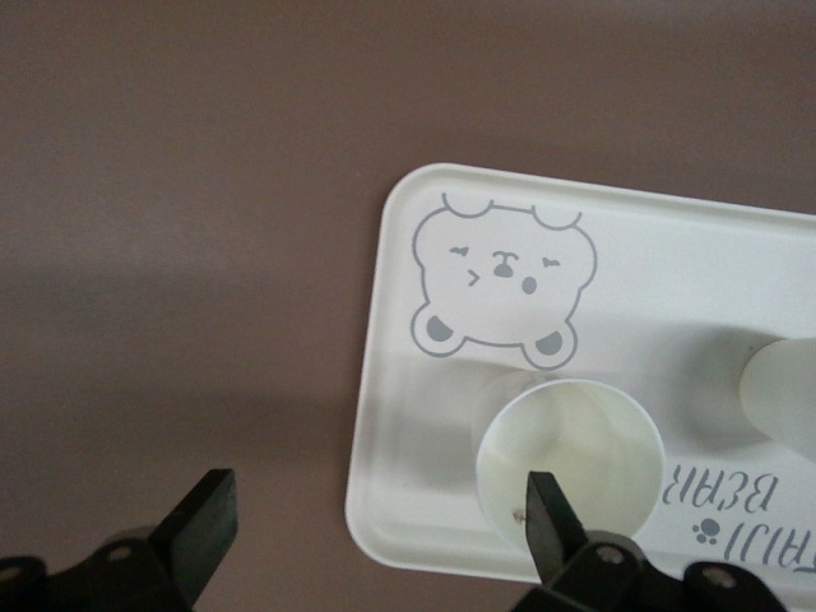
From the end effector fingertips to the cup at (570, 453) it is 142 mm.
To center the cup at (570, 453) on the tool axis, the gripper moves 96 mm right and 24 mm down.
